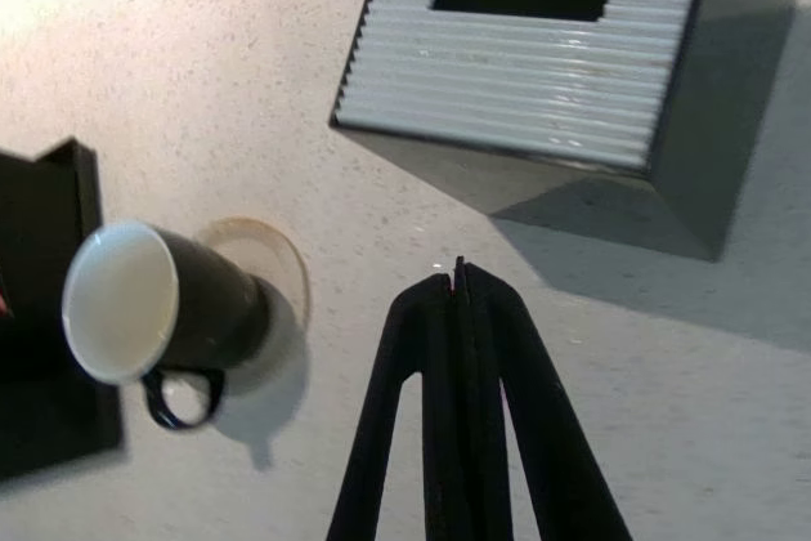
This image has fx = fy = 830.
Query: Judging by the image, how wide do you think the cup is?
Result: A gripper closing on the cup needs an opening of about 11.1cm.
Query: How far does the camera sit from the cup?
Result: Looking through the camera, the cup is about 47.5cm away.
